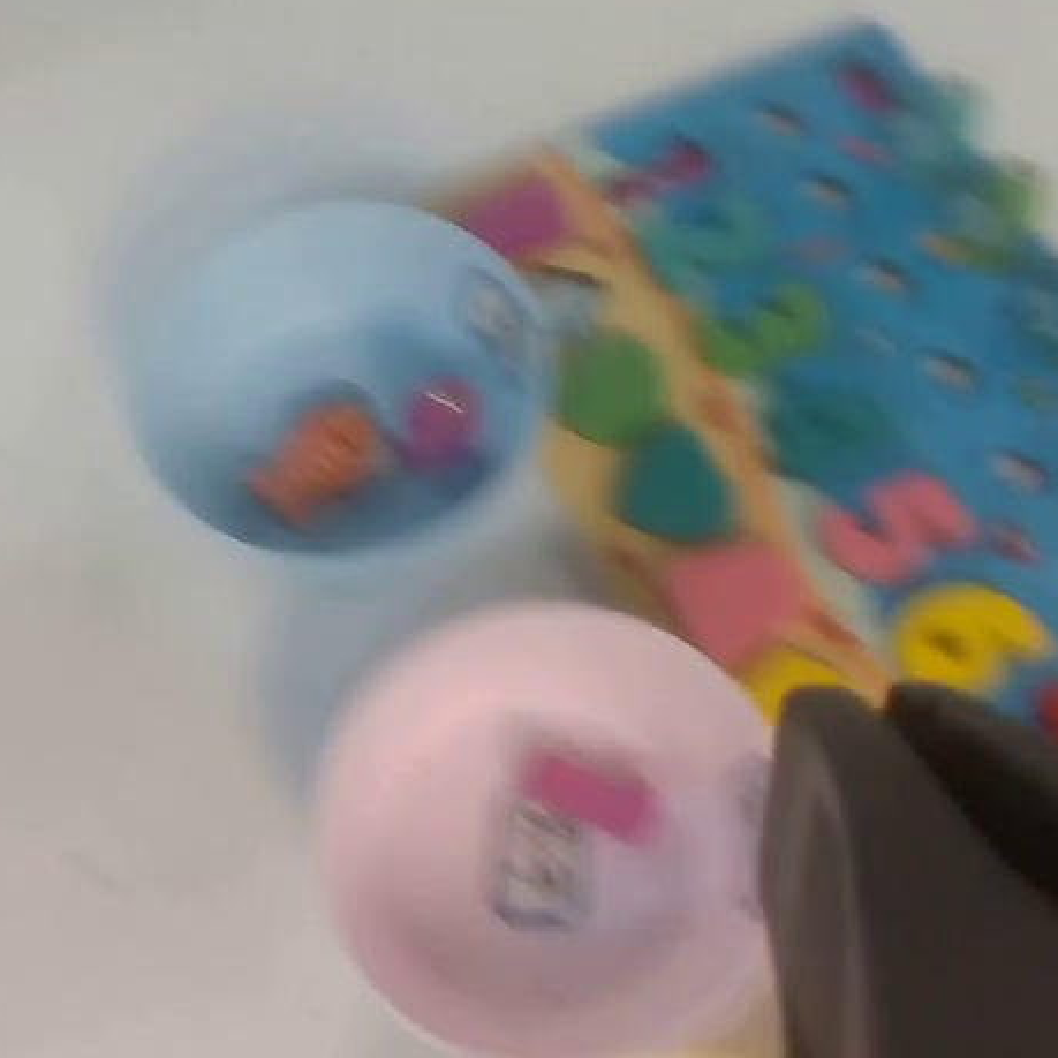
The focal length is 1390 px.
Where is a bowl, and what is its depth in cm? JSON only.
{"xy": [176, 344], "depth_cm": 43.4}
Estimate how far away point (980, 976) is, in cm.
7.1
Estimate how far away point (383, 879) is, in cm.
37.7
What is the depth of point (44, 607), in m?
0.432
